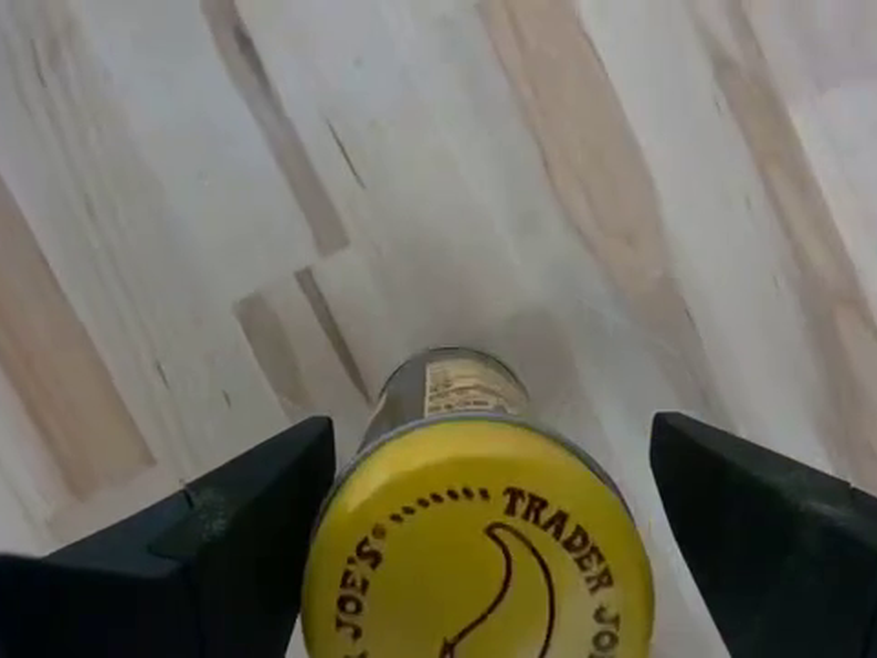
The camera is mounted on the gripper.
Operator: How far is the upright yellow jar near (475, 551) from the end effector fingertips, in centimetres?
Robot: About 3.6 cm.
